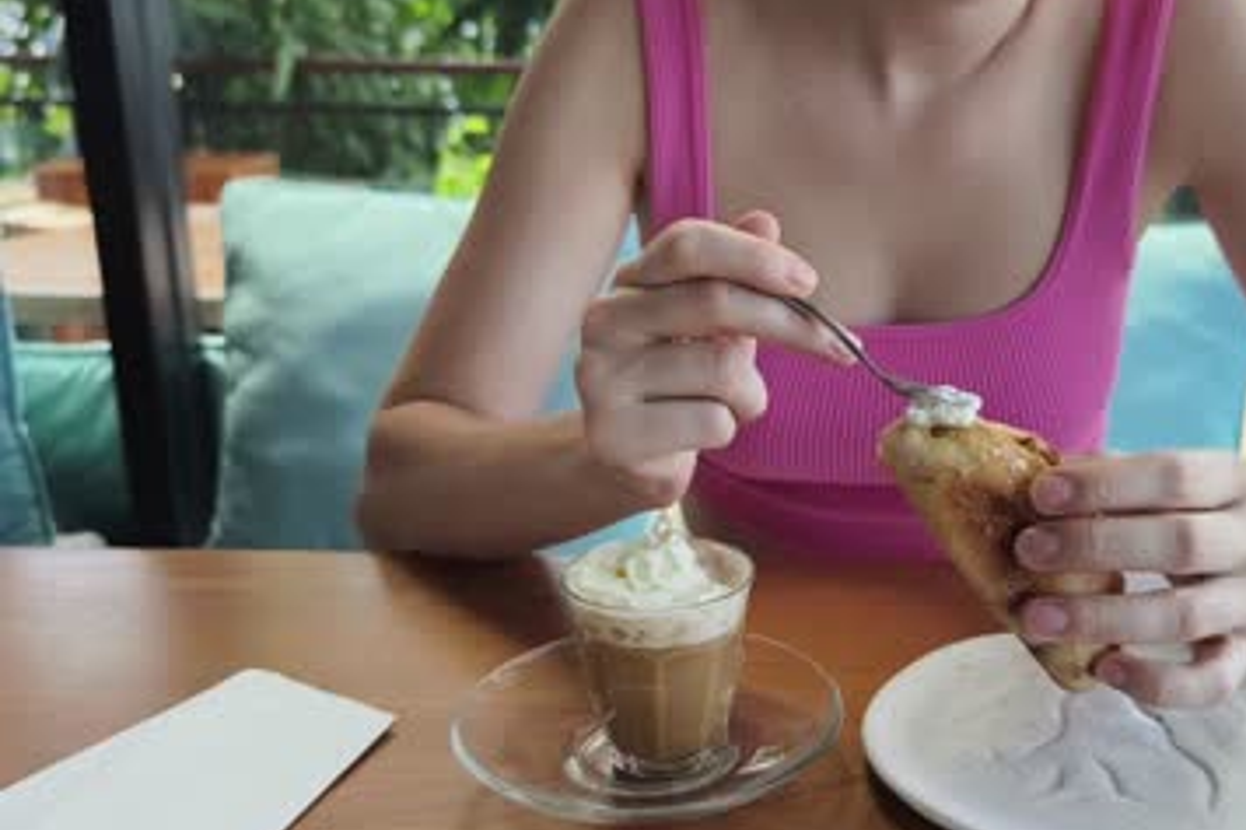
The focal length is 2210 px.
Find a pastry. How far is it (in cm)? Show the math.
Position in the image: (985, 513)
Edge pixels: (918, 400), (1086, 688)
Size in the image = sqrt((1086 - 918)^2 + (688 - 400)^2) = 333 px
Real size: about 11.7 cm
Depth = focal length * real size / size in the image = 2210 * 11.7 / 333 = 77.6 cm
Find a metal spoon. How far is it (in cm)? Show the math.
Position in the image: (859, 351)
Edge pixels: (789, 295), (925, 393)
Size in the image = sqrt((925 - 789)^2 + (393 - 295)^2) = 168 px
Real size: about 6.2 cm
Depth = focal length * real size / size in the image = 2210 * 6.2 / 168 = 81.6 cm
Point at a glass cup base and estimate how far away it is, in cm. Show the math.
Position in the image: (589, 772)
Edge pixels: (453, 747), (838, 730)
Size in the image = sqrt((838 - 453)^2 + (747 - 730)^2) = 385 px
Real size: about 13.7 cm
Depth = focal length * real size / size in the image = 2210 * 13.7 / 385 = 78.6 cm
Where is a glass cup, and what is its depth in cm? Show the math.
Position in the image: (659, 681)
Edge pixels: (635, 793), (691, 541)
Size in the image = sqrt((691 - 635)^2 + (793 - 541)^2) = 258 px
Real size: about 9.1 cm
Depth = focal length * real size / size in the image = 2210 * 9.1 / 258 = 77.9 cm
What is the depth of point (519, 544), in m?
0.931
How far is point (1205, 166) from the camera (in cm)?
104.7
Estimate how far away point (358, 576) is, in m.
0.932
